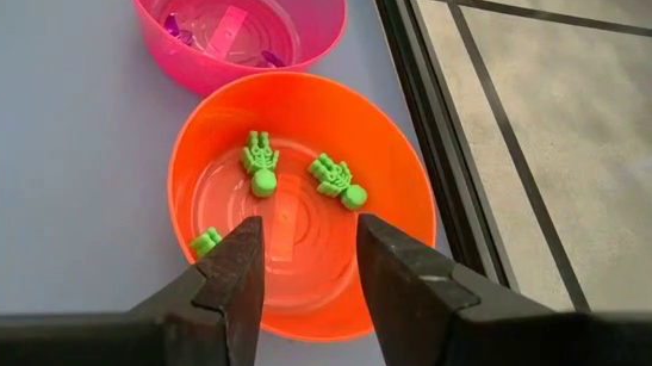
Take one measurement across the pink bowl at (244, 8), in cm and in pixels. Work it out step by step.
Real span ≈ 10.5 cm
Opposite edges: (141, 27), (343, 27)
Apparent span = 343 - 141 = 202 px
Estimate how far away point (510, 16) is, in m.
1.900
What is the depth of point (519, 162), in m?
1.470
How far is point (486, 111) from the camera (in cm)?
153.7
